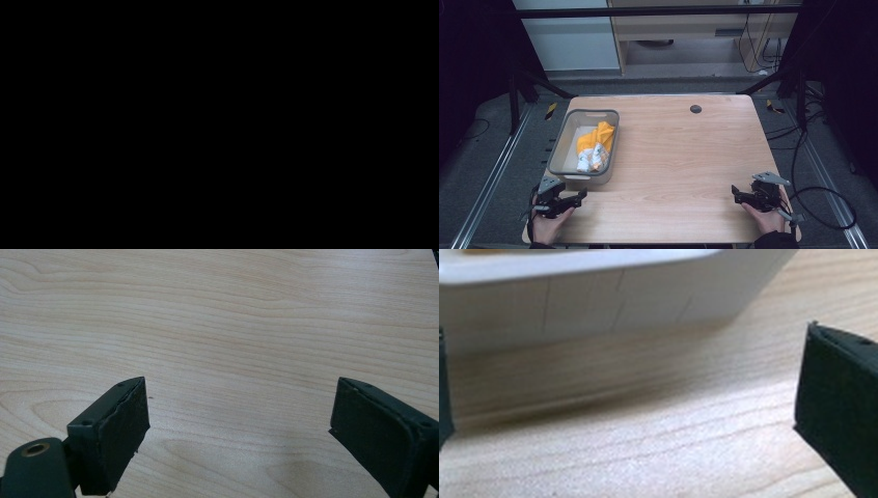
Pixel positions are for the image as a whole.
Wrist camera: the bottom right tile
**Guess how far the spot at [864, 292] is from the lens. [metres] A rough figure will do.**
0.21 metres

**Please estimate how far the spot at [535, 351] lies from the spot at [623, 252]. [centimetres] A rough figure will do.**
6 centimetres

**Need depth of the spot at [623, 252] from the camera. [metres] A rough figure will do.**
0.12 metres

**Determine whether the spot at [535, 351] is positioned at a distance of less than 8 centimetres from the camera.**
no

